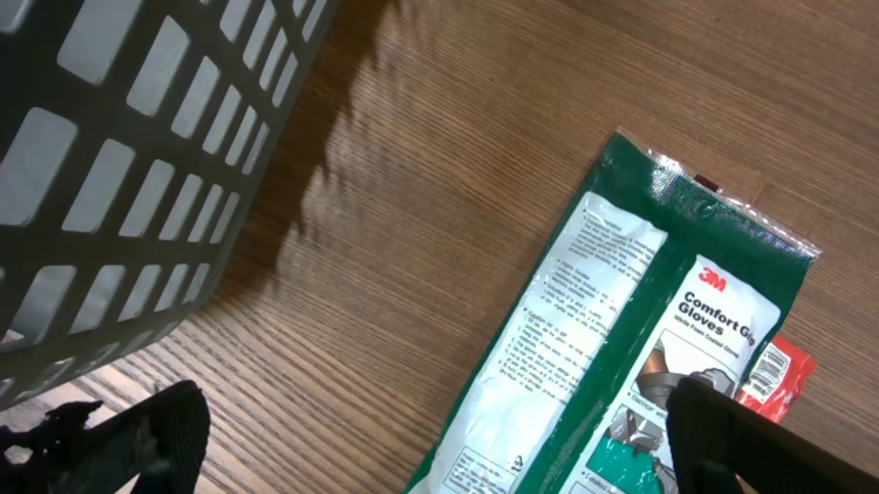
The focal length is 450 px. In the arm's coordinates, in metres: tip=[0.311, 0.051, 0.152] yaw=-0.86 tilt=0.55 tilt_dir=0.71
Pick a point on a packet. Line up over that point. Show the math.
Packet: pixel (657, 295)
Where the gripper would land: (437, 331)
Offset right in the picture ≈ 0.122 m
Offset up in the picture ≈ 0.023 m
Picture right, in the arm's axes = (cos(yaw), sin(yaw)) = (cos(-0.86), sin(-0.86)) = (0.652, -0.758)
Picture up, in the arm's axes = (-sin(yaw), cos(yaw)) = (0.758, 0.652)
Move = offset right × picture right + offset up × picture up = 0.122 × (0.652, -0.758) + 0.023 × (0.758, 0.652) = (0.097, -0.077) m
New position = tip + move = (0.311, 0.051) + (0.097, -0.077) = (0.408, -0.026) m
Distance to move = √(0.097² + (-0.077)²) = 0.124 m
Lined up before moving (within 0.02 m)? 0.124 ≥ 0.02, so no
